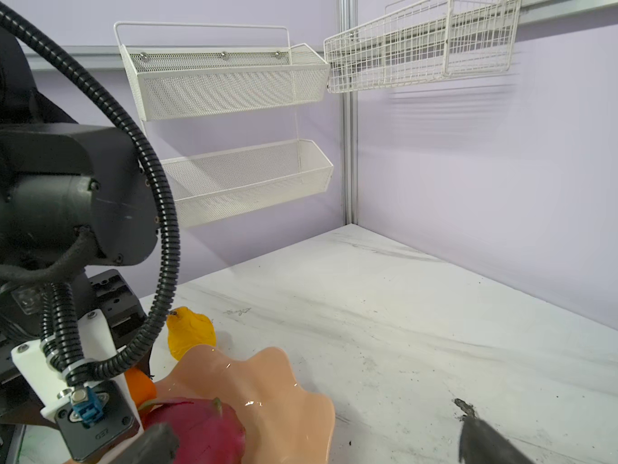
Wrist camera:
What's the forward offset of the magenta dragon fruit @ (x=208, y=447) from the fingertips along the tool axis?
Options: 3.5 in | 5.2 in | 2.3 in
3.5 in

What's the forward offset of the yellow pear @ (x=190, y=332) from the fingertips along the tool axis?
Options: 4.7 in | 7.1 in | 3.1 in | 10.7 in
10.7 in

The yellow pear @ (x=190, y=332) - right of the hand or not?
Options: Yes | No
No

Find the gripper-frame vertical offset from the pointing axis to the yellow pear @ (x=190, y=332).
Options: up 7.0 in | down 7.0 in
down 7.0 in

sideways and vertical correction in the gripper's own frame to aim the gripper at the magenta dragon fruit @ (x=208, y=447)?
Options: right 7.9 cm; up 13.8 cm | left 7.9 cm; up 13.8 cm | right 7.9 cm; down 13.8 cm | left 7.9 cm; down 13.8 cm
left 7.9 cm; down 13.8 cm

